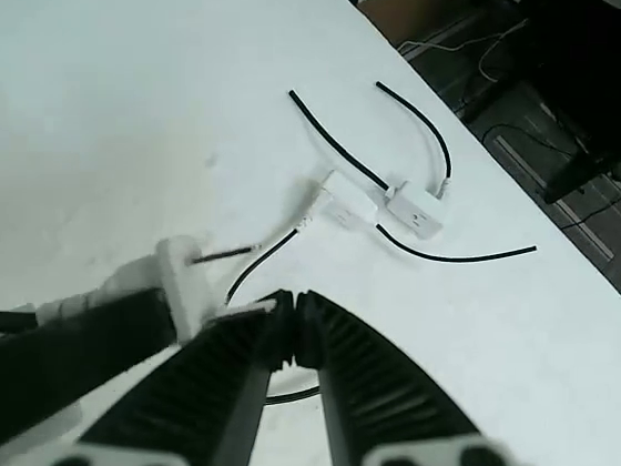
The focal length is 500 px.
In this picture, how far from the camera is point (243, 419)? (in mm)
100 mm
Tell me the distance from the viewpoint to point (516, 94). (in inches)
65.0 in
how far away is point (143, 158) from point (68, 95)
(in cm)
7.5 cm
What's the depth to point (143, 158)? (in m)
0.389 m
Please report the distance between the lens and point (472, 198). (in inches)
18.0 in
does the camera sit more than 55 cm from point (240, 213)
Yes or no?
no
